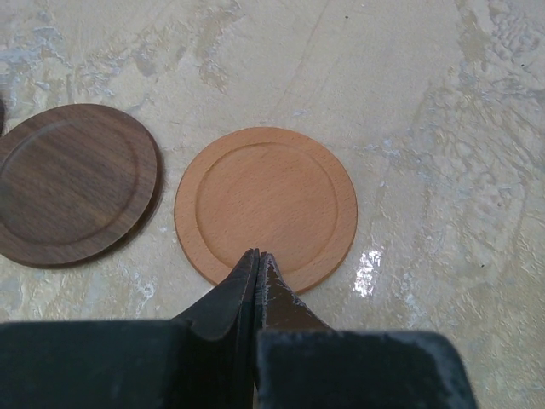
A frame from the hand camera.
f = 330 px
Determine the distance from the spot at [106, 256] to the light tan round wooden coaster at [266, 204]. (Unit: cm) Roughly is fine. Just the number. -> 8
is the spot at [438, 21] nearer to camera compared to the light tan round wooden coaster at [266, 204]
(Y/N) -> N
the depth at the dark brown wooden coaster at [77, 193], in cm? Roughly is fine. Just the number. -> 16
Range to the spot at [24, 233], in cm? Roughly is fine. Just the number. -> 15
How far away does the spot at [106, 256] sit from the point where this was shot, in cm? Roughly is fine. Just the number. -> 16
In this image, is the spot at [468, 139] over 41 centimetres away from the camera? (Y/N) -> N
